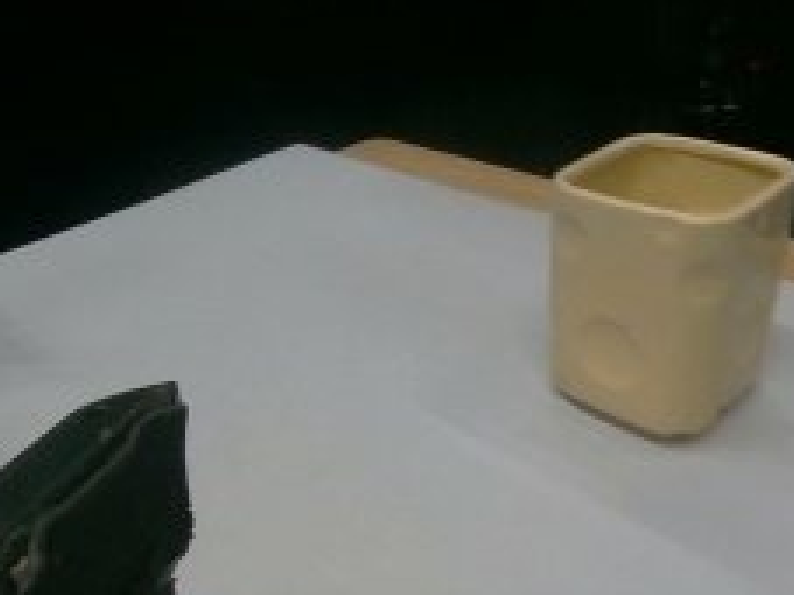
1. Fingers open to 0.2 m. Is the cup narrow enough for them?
yes
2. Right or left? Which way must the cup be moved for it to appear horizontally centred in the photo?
left
